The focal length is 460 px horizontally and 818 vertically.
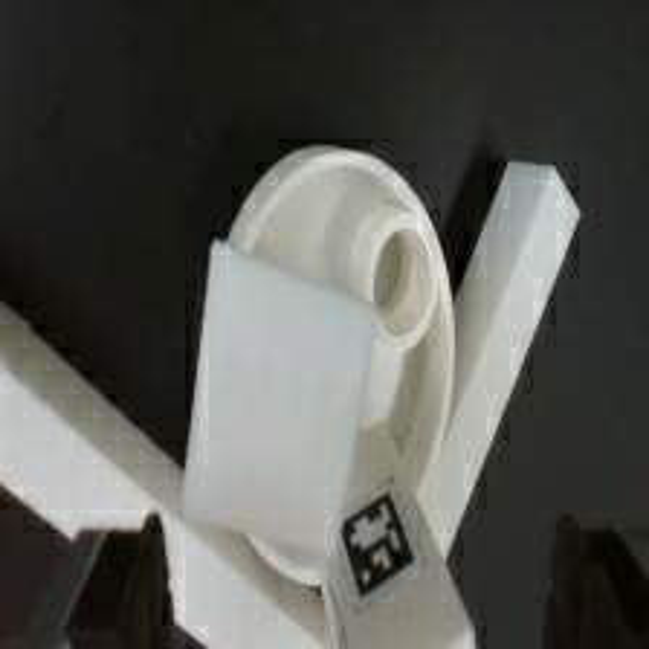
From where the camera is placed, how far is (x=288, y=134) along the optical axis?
194 mm

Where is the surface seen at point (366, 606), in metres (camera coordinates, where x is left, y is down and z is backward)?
(-0.012, 0.052, -0.149)

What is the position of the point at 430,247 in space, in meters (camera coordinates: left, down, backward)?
(-0.040, -0.016, -0.182)

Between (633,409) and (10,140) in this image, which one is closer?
(10,140)

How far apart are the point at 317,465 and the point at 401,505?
0.243 feet

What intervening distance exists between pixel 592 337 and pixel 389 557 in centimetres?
16.6

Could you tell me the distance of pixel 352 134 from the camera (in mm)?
202

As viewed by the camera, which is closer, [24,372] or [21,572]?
[24,372]

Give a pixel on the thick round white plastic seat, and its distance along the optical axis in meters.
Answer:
(325, 218), 0.189 meters

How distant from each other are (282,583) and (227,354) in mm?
116

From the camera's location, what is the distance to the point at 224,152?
0.615 ft

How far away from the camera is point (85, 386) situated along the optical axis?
0.180m

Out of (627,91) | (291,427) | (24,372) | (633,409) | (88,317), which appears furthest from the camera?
(633,409)

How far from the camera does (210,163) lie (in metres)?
0.187

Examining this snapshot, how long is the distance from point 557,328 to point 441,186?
0.085m

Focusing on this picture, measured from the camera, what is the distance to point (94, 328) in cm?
18.2

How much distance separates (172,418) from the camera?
0.195m

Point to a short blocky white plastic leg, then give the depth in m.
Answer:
(291,407), 0.097 m

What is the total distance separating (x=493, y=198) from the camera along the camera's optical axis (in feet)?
0.740
